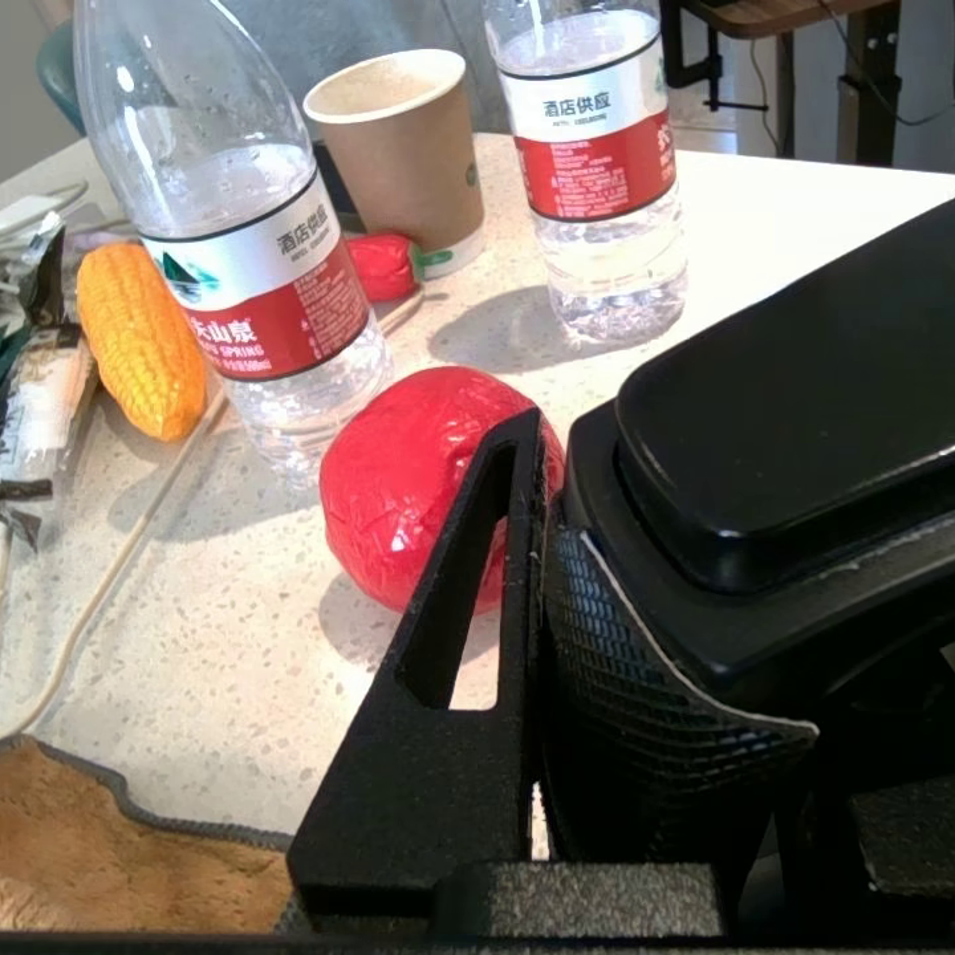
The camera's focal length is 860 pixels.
Carrying the paper cup at (x=387, y=108) to the brown cloth at (x=16, y=846) means a horizontal move to the left in the frame.
Horizontal move in the image needed to bring the brown cloth at (x=16, y=846) to the red ball at (x=399, y=455): right.
The vertical direction in the picture that takes the red ball at (x=399, y=455) to the brown cloth at (x=16, y=846) is down.
Along the camera's depth axis, the paper cup at (x=387, y=108) relative to the brown cloth at (x=16, y=846) is farther.
Looking at the image, the paper cup at (x=387, y=108) is positioned relative to the red ball at (x=399, y=455) in this vertical direction: up.
toward the paper cup at (x=387, y=108), the camera-relative depth direction for the red ball at (x=399, y=455): farther
